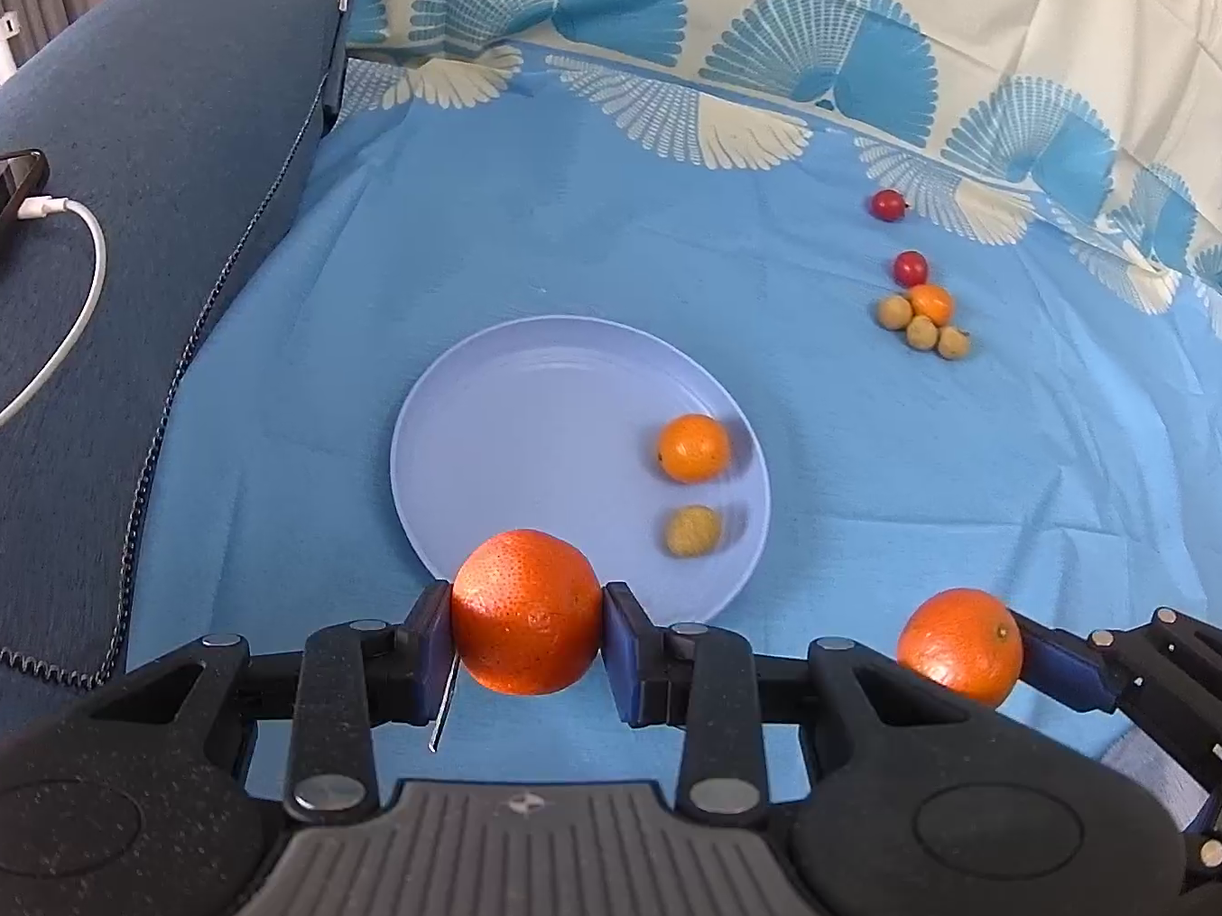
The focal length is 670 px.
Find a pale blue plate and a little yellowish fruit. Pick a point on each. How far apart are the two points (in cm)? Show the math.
Pale blue plate: at (515, 429), depth ~ 35.3 cm
Little yellowish fruit: at (693, 530), depth ~ 32.1 cm
Gap across the image ~ 10.1 cm
Depth gap = 35.3 - 32.1 = 3.2 cm
Total distance = sqrt(gap across the image**2 + depth gap**2) = sqrt(10.1**2 + 3.2**2) = 10.6 cm
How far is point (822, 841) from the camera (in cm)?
5.1
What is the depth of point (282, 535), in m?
0.30
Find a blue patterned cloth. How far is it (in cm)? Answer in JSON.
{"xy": [551, 230], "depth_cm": 45.2}
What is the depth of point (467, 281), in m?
0.41
